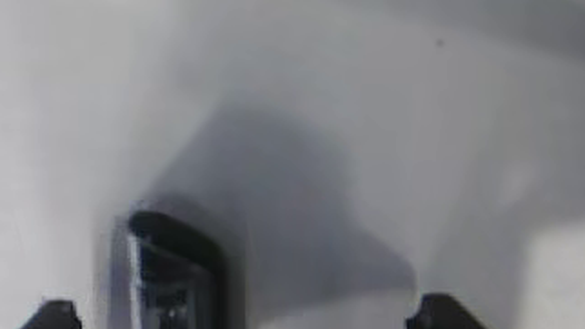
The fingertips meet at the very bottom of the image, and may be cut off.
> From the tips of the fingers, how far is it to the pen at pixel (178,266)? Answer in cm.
Approx. 1.2 cm.
